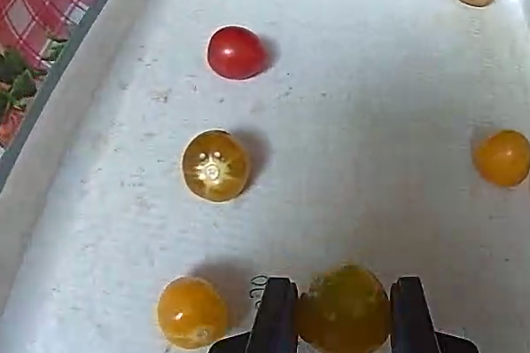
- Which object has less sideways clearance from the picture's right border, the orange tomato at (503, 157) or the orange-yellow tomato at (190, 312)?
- the orange tomato
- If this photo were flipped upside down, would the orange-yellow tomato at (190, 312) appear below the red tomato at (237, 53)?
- no
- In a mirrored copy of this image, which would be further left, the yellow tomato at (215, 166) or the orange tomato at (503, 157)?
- the orange tomato
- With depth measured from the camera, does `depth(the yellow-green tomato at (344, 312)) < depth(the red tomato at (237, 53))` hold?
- yes
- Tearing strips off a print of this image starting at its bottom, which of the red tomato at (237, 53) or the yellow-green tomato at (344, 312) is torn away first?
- the yellow-green tomato
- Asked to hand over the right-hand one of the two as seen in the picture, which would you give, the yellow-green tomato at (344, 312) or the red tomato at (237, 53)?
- the yellow-green tomato
